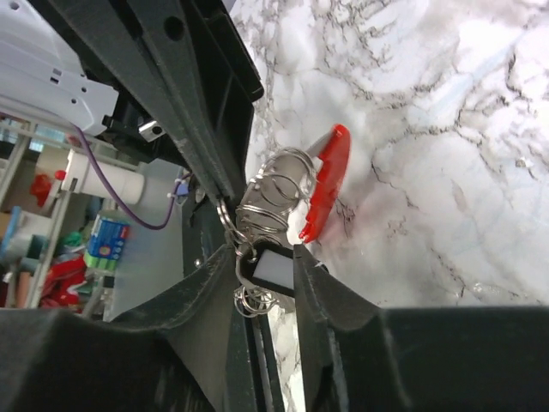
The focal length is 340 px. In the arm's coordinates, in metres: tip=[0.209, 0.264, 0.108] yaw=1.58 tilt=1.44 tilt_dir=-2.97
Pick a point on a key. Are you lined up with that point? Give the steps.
Key: pixel (273, 268)
Where the gripper would land, going straight down: (263, 252)
Offset right in the image ≈ 0.005 m
Offset up in the image ≈ -0.008 m
Image right, in the arm's axes = (cos(yaw), sin(yaw)) = (cos(1.58), sin(1.58)) = (-0.009, 1.000)
Image up, in the arm's axes = (-sin(yaw), cos(yaw)) = (-1.000, -0.009)
Move = offset right × image right + offset up × image up = 0.005 × (-0.009, 1.000) + (-0.008) × (-1.000, -0.009) = (0.008, 0.005) m
Goal = tip + move = (0.209, 0.264) + (0.008, 0.005) = (0.217, 0.269) m
Length of the move = √(0.008² + 0.005²) = 0.009 m
Lined up (within 0.02 m)? 0.009 < 0.02, so yes
